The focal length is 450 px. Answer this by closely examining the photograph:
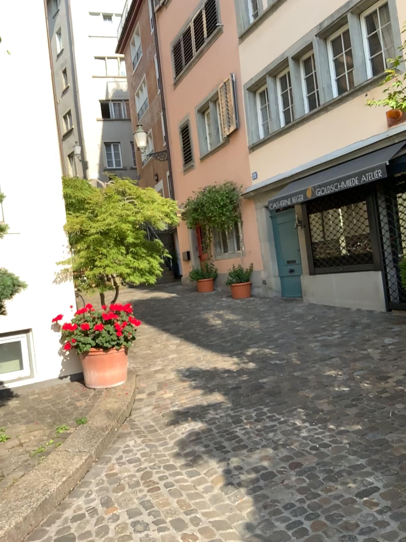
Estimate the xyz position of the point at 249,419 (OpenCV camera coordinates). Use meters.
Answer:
(0.37, 1.21, 3.66)

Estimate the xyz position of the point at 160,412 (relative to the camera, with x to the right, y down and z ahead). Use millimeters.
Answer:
(-381, 1265, 4012)

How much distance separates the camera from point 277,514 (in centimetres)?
239

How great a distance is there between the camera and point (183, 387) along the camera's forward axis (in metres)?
4.65

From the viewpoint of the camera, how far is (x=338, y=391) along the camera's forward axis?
4031 mm

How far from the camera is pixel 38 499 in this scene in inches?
101

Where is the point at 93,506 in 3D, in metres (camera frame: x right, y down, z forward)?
(-0.64, 1.37, 2.62)

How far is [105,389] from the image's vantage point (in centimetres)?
478

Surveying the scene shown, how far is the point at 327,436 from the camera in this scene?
3.21 m

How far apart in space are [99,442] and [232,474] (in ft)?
3.74

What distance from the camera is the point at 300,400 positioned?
12.9ft

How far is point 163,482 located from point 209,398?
4.85ft

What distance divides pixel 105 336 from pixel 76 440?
1.40 metres

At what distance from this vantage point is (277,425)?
349 cm

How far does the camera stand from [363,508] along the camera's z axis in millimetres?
2344
